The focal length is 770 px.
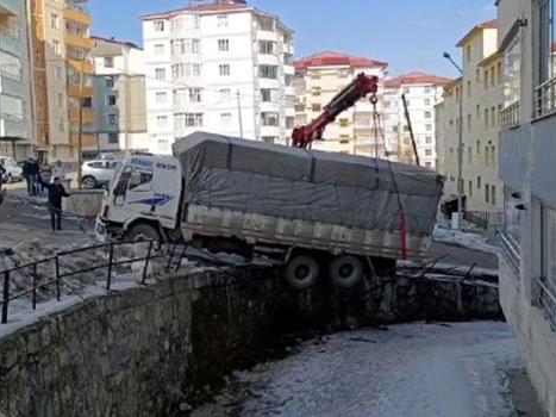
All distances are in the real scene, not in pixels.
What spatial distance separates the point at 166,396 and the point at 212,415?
0.95m

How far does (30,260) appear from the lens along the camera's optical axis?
46.3 feet

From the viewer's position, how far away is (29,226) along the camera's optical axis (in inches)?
928

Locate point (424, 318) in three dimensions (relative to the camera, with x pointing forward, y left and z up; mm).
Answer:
(23134, -4351, -3275)

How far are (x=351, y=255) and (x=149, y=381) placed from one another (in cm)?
687

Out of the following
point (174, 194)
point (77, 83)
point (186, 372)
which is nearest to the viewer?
point (186, 372)

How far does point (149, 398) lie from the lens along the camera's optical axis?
523 inches

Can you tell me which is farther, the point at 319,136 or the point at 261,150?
the point at 319,136

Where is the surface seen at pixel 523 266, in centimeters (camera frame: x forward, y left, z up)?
(1206, -378, -89)

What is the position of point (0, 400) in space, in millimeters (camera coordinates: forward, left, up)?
(7909, 2869, -1989)

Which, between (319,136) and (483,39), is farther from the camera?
(483,39)

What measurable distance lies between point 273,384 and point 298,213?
12.8 ft

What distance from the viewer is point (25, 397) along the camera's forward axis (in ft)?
28.1

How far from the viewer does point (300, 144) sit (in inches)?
968

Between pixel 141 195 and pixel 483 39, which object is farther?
pixel 483 39

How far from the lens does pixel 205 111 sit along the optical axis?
79490mm

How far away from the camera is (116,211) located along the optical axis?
18.6 meters

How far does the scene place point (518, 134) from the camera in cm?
1249

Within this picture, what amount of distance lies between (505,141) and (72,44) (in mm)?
56557

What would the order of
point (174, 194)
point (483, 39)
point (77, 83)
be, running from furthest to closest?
1. point (77, 83)
2. point (483, 39)
3. point (174, 194)

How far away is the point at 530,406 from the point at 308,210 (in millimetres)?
6468

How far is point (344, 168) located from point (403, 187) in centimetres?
151

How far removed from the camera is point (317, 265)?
1874 cm
